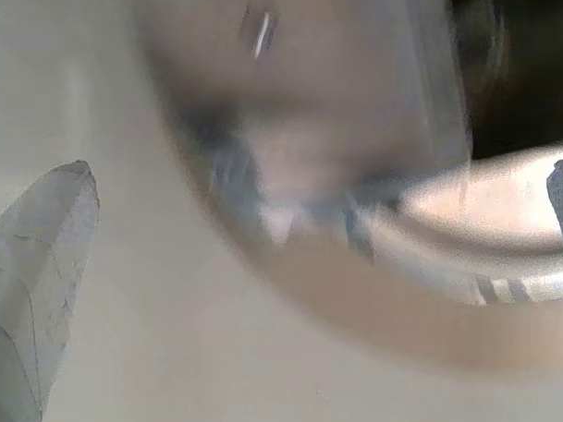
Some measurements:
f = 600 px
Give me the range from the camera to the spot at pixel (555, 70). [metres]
0.236

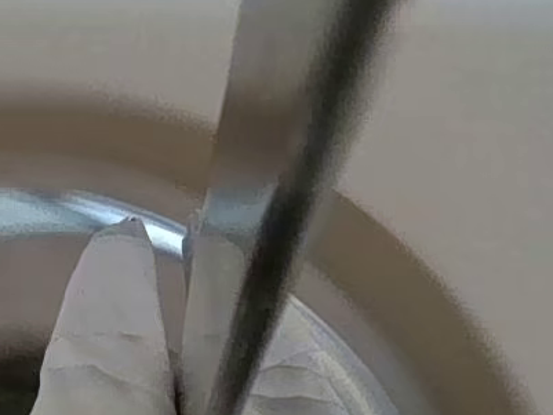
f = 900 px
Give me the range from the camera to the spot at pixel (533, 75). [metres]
0.341

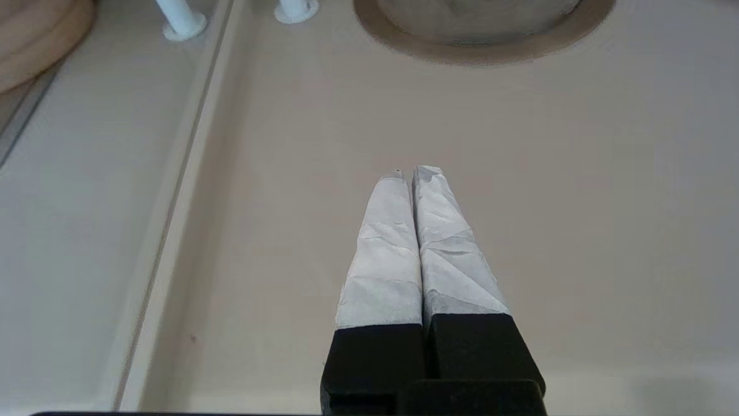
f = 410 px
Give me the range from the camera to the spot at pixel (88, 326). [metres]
0.329

